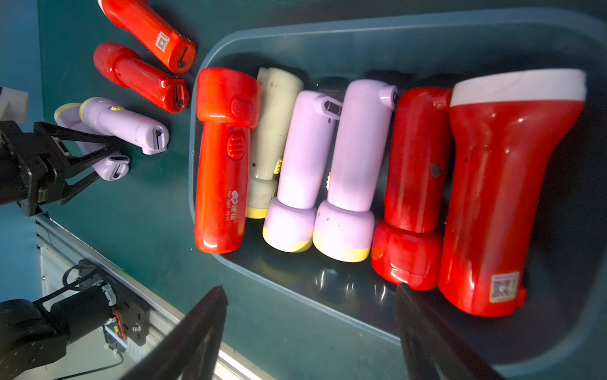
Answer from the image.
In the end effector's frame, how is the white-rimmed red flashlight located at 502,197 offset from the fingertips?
Right by 9.9 cm; up by 3.3 cm; forward by 3.0 cm
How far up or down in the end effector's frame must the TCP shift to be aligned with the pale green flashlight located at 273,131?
Up by 4.2 cm
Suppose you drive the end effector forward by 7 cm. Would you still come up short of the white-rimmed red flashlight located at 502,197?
No
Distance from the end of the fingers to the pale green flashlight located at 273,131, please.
12.5 cm
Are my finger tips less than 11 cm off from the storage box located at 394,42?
No
